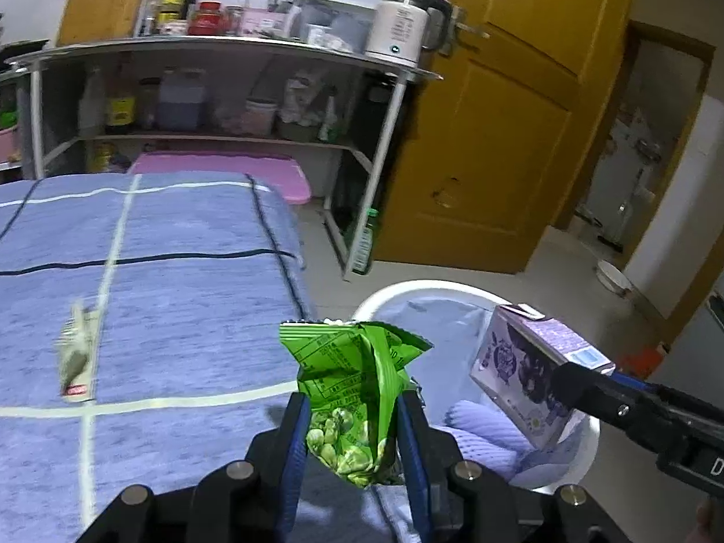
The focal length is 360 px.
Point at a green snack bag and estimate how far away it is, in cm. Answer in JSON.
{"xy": [351, 367], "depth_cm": 12.9}
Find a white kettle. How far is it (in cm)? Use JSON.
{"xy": [400, 24], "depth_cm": 68.1}
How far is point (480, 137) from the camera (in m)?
1.091
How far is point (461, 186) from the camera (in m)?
1.216
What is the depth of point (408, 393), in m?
0.116
